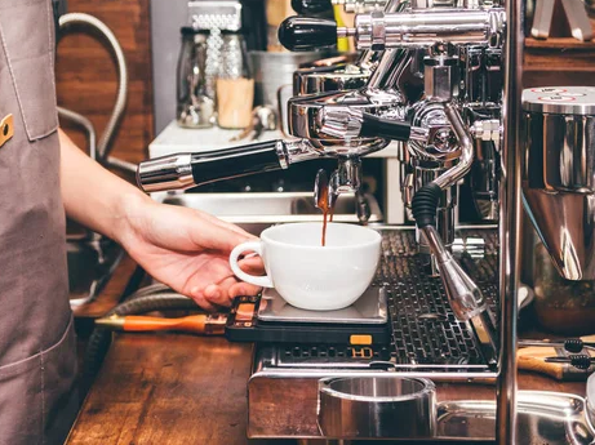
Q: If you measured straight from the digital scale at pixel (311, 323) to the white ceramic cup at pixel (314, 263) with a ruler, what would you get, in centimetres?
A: Estimated: 5.1 cm.
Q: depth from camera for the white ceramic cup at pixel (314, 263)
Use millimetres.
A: The depth is 1224 mm.
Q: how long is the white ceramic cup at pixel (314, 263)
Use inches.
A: That's around 5.1 in.
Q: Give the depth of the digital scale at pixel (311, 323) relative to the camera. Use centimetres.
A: It's about 121.9 cm away.
